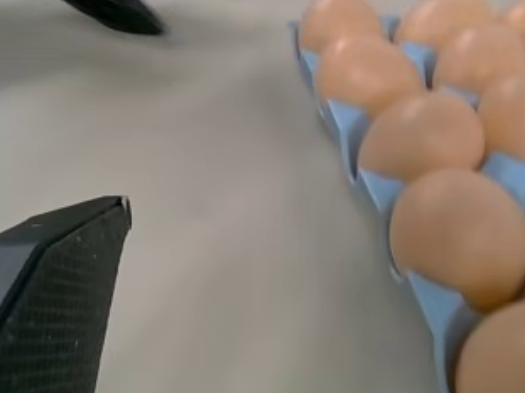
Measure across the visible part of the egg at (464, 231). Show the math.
Physical size ≈ 3.8 cm
Edge pixels: (439, 283), (491, 178)
Size in the image = √((491 − 439)² + (283 − 178)²) = 117 px
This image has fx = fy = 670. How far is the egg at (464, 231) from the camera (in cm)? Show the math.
Depth = focal length × physical size ÷ size in the image = 670 × 3.8 ÷ 117 = 21.8 cm
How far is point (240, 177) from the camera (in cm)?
27.1
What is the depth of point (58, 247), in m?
0.077
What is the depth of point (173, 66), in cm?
33.8
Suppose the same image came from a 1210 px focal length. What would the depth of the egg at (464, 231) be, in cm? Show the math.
Depth = focal length × physical size ÷ size in the image = 1210 × 3.8 ÷ 117 = 39.3 cm
